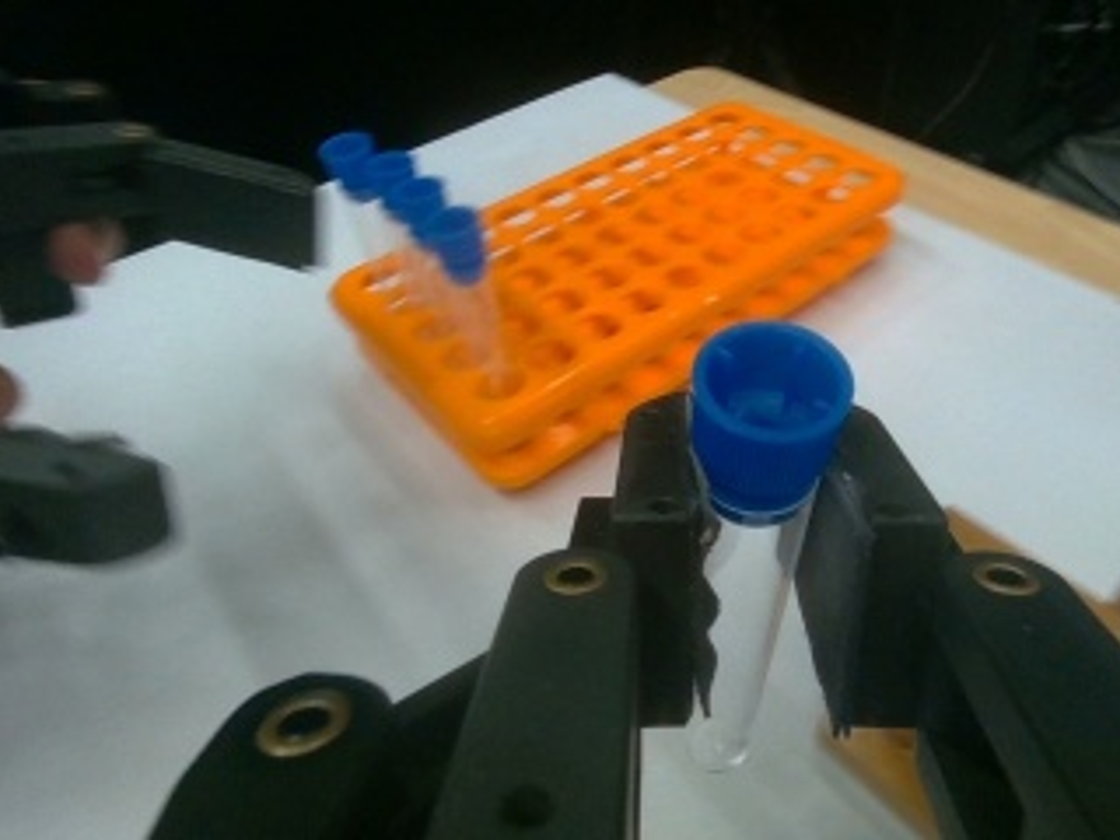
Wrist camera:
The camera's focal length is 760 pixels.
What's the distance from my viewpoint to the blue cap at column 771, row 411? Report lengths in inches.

3.4 inches

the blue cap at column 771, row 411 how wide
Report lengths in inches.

0.6 inches

